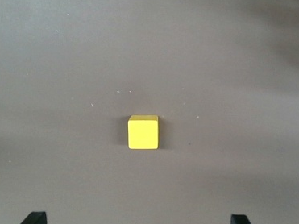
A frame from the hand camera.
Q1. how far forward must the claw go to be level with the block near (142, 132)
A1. 14.1 inches from the fingertips.

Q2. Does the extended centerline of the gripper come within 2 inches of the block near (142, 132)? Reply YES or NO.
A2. YES.

